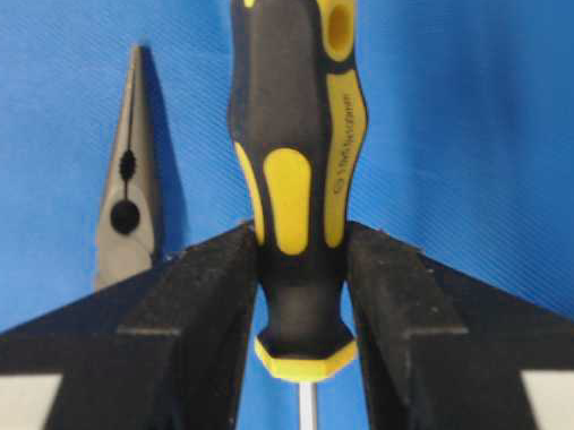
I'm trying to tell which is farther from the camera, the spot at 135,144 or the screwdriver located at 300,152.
The more distant is the spot at 135,144.
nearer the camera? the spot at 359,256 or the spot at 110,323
The spot at 110,323 is closest.
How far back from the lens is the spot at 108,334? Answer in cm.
Approximately 9.2 centimeters.
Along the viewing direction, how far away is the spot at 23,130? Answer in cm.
Somewhere near 22.9 centimeters.
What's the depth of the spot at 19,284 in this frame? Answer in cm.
That's 23.6 centimeters.
